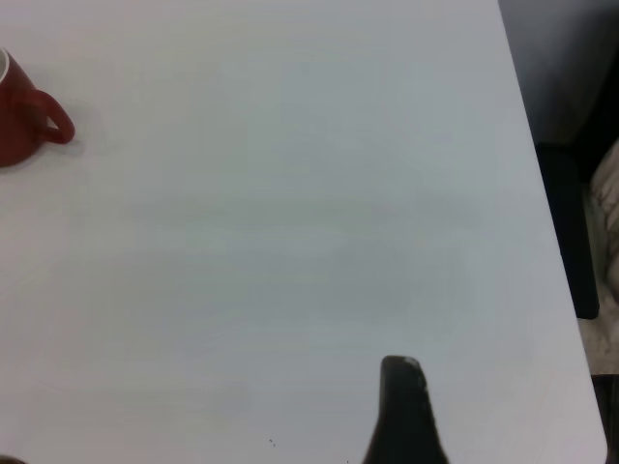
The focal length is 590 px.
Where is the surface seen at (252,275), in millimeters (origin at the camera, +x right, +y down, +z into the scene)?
(-45, 34, 516)

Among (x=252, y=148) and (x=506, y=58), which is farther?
(x=506, y=58)

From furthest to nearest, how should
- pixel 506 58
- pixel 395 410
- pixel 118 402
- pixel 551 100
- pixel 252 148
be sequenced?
pixel 551 100 → pixel 506 58 → pixel 252 148 → pixel 118 402 → pixel 395 410

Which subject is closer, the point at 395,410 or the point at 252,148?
the point at 395,410

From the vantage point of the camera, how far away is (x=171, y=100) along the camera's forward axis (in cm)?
61.1

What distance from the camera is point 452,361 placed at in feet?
1.574

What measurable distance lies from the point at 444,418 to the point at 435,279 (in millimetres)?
117

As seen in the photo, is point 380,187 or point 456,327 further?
point 380,187

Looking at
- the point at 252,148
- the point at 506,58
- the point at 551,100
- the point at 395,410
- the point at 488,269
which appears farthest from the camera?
the point at 551,100

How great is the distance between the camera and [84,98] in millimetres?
612

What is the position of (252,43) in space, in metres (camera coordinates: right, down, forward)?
(-0.056, -0.213, 0.650)

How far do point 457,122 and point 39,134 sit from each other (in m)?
0.408

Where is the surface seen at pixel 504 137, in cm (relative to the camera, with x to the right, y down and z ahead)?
(19.9, -9.9, 58.8)

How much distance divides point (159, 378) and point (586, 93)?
97.6 cm

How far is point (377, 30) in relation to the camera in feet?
2.164

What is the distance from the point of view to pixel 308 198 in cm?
55.4

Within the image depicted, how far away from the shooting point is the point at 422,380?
1.550ft

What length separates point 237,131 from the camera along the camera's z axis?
59.1 cm

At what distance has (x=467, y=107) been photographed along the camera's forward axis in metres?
0.606

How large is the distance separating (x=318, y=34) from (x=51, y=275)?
37.7cm

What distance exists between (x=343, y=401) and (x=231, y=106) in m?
0.319

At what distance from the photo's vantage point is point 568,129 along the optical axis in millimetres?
1191

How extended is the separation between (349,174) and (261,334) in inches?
7.10
